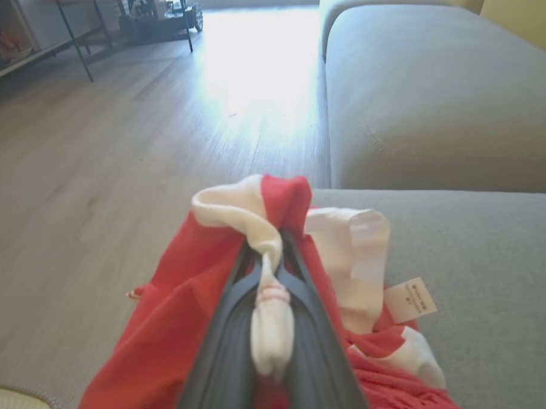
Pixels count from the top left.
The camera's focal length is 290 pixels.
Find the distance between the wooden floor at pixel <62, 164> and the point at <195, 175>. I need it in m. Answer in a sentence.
That's roughly 0.574 m.
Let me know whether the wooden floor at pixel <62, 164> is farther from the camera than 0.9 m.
yes
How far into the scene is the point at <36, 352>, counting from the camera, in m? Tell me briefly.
About 0.614 m from the camera.
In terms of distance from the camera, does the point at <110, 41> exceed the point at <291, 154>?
yes
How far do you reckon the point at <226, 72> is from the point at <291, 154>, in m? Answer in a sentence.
They're about 0.982 m apart.
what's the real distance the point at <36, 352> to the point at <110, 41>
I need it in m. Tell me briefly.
Looks like 2.535 m.
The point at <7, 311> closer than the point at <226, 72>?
yes
